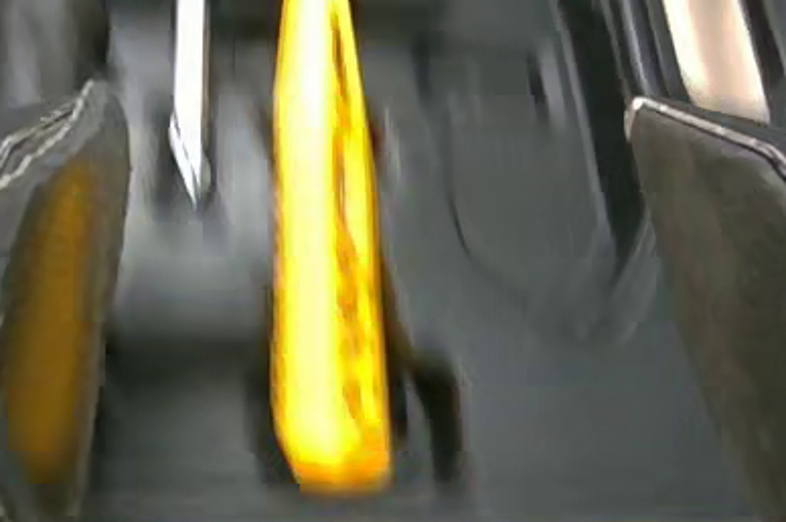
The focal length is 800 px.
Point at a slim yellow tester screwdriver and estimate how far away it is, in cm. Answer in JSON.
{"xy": [327, 262], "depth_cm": 12.9}
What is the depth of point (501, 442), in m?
0.126
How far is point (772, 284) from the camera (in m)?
0.071
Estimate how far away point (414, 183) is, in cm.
14.7
